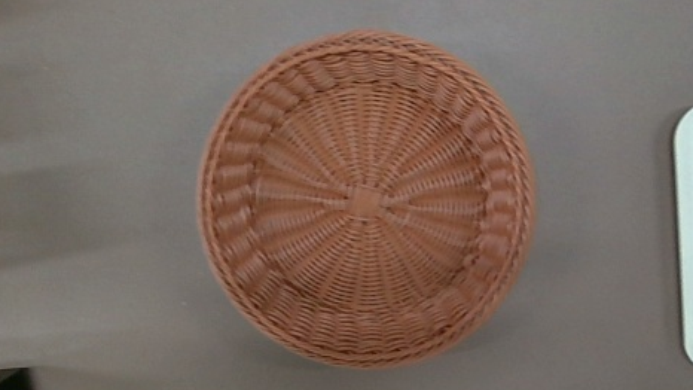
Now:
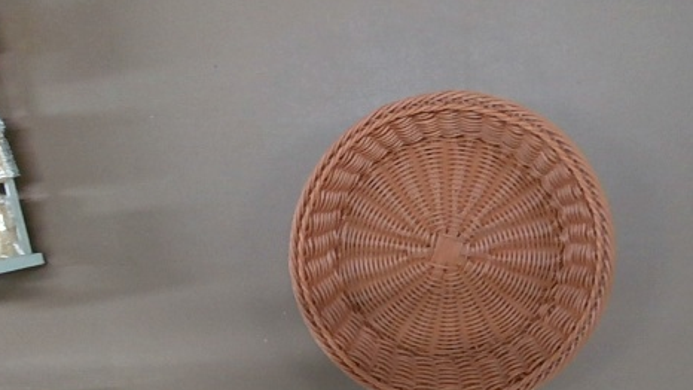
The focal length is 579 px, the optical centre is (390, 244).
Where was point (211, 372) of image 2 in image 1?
[128, 339]
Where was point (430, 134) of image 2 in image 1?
[343, 79]
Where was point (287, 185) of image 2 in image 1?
[197, 138]
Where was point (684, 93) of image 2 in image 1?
[606, 31]
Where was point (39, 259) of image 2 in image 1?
out of view
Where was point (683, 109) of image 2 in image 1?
[605, 48]
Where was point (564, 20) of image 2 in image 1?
out of view
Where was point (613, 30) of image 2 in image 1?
out of view
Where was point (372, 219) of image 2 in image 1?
[287, 172]
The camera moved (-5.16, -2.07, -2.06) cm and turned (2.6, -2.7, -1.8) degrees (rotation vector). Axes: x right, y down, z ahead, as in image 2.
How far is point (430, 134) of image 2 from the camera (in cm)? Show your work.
In image 1: (343, 79)
Lens distortion: small
Without the rotation = (343, 79) rotated by (-2.6, 2.7, 1.8) degrees = (375, 106)
Disparity in x = 375 − 430 = -55 px
Pixels from centre = 375 − 390 = -15 px
Depth = (focal length × move right − pixels from centre × move ahead) ÷ disparity = (579 × (-5.16) − (-15) × (-2.06)) ÷ (-55) = (-2987.64 − 30.9) ÷ (-55) = -3018.54 ÷ (-55) = 54.9 cm
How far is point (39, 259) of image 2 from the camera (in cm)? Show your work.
In image 1: out of view, so can't triangulate
Depth by eye ≈ 58.7 cm
